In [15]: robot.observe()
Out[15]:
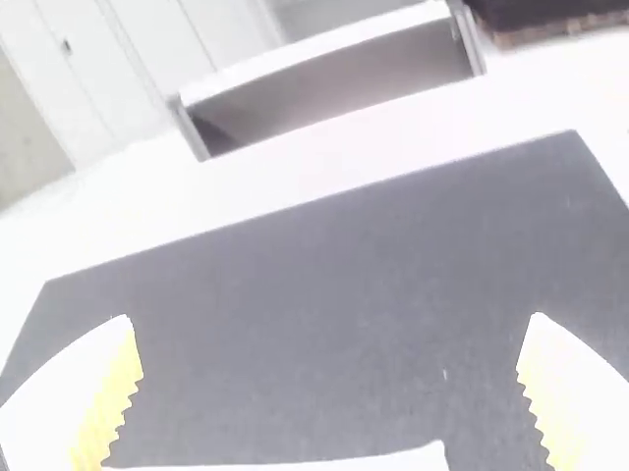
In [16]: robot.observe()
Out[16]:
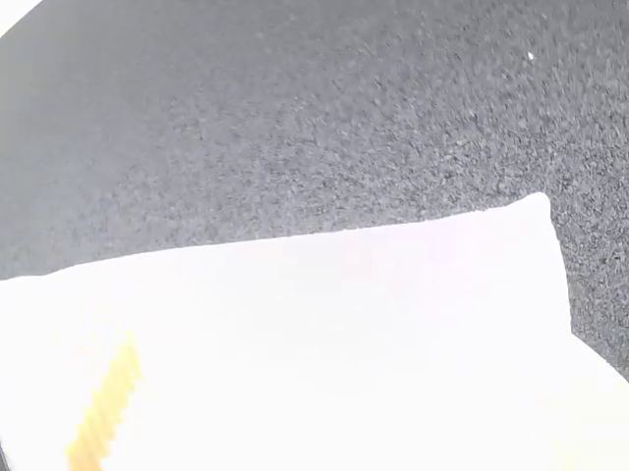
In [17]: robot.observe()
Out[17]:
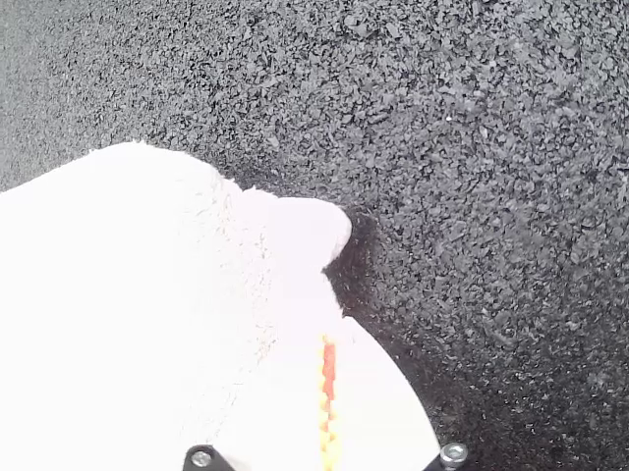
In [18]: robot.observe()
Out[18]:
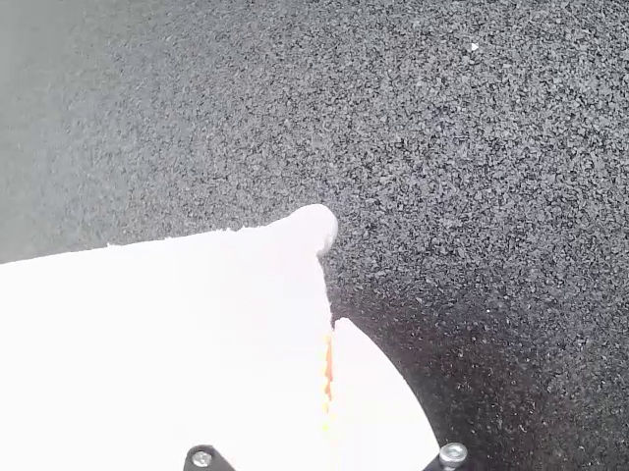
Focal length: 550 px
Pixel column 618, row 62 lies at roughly 14.6 centimetres from the camera.
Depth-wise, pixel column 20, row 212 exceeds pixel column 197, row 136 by 12.0 centimetres.
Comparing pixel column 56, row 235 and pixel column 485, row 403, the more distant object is pixel column 56, row 235.
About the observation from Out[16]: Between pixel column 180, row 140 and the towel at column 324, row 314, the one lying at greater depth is pixel column 180, row 140.
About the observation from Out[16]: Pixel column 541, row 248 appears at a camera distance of 20.6 centimetres.
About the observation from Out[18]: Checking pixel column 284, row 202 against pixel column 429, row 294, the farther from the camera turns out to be pixel column 284, row 202.
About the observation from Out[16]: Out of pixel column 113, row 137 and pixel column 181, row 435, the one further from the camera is pixel column 113, row 137.
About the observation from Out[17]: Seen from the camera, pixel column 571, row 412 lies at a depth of 8.7 centimetres.
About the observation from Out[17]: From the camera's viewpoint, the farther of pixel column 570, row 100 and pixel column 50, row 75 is pixel column 50, row 75.
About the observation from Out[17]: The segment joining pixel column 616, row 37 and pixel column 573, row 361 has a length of 6.0 centimetres.
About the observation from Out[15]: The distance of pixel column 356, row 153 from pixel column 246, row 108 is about 58.8 centimetres.
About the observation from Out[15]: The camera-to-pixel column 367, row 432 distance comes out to 46.2 centimetres.
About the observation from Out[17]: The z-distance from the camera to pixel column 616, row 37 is 7.6 centimetres.
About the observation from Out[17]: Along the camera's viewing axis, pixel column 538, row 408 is 9.1 centimetres out.
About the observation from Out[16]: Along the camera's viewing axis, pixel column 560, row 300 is 19.8 centimetres out.
